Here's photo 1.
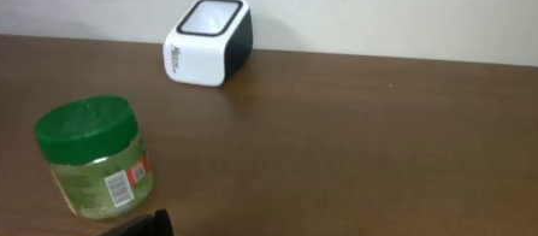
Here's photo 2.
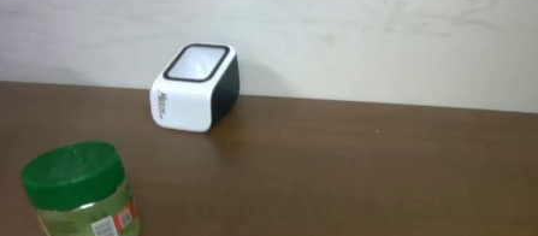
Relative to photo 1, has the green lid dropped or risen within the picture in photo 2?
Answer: dropped
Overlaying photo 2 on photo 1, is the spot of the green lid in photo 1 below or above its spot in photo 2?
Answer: above
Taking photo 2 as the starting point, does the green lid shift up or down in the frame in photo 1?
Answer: up
